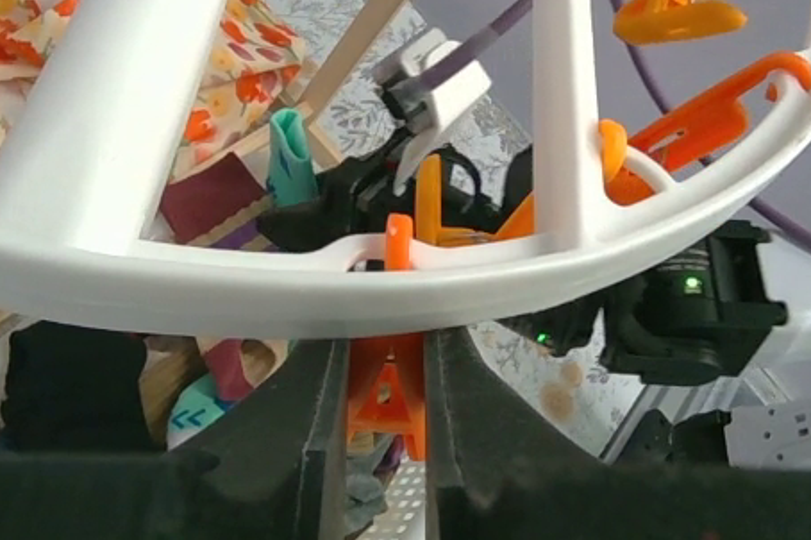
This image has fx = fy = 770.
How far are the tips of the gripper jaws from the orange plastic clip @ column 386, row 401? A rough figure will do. 2cm
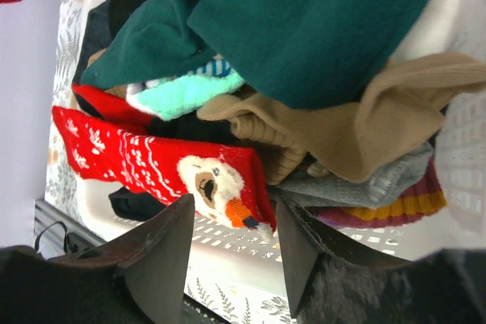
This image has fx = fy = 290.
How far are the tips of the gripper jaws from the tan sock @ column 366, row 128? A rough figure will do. 7cm
